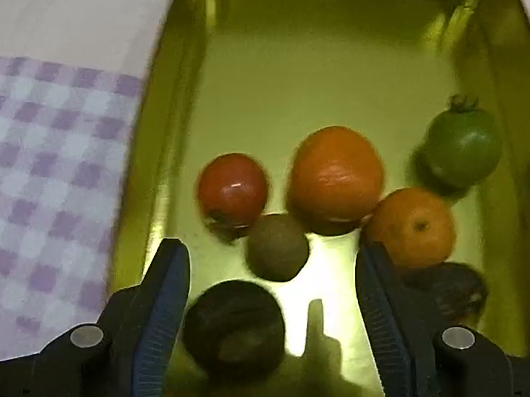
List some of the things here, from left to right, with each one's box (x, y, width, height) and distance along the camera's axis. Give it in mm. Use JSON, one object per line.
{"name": "dark round fruit", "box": [182, 280, 103, 102], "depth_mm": 145}
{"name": "small red tomato", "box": [196, 153, 72, 84], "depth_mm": 171}
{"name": "dark round fruit", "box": [246, 213, 64, 69], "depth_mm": 168}
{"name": "orange fruit", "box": [289, 126, 95, 98], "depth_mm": 169}
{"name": "orange fruit", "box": [365, 187, 91, 82], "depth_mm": 164}
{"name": "dark round fruit", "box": [401, 262, 87, 64], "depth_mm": 148}
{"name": "green tomato", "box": [422, 97, 80, 93], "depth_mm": 183}

